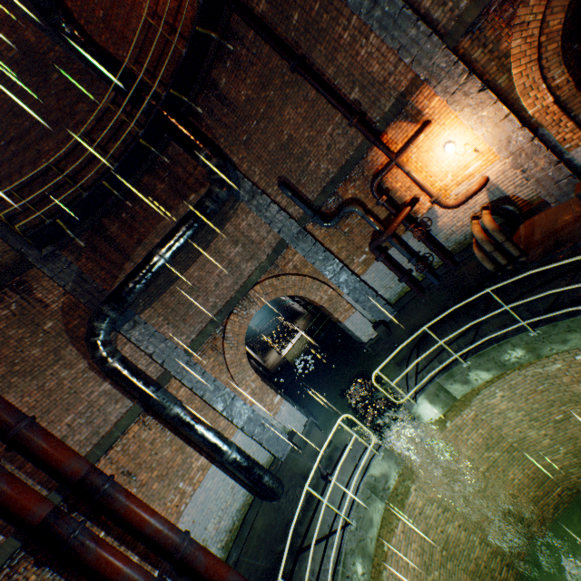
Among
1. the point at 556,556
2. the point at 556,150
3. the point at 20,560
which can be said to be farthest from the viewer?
the point at 556,556

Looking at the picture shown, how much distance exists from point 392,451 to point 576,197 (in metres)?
6.90

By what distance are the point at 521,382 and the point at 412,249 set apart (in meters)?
4.41

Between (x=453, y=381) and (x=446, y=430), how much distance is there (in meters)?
1.47

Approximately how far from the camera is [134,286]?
7.77m

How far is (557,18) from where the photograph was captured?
498 cm

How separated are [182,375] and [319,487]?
15.7ft

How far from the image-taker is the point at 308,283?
9.76 meters

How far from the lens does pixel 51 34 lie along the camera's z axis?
26.2 ft

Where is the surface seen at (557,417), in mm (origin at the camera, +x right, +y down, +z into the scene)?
(6151, 2914, 6684)

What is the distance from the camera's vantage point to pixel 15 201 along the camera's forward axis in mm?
8438

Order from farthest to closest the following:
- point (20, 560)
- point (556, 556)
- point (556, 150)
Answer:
1. point (556, 556)
2. point (556, 150)
3. point (20, 560)

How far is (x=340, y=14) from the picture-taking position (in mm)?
6641

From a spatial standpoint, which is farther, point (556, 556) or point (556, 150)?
point (556, 556)

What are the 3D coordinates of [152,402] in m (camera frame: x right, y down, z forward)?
(-3.66, 2.96, 7.68)

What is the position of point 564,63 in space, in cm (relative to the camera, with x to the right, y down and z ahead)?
(505, -420, 536)

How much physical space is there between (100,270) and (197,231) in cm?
339

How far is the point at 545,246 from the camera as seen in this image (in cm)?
666

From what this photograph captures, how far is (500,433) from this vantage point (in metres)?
7.18

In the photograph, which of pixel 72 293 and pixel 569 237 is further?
pixel 72 293

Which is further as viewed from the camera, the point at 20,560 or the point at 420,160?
the point at 420,160

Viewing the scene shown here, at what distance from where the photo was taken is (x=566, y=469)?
714cm

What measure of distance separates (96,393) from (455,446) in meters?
9.25
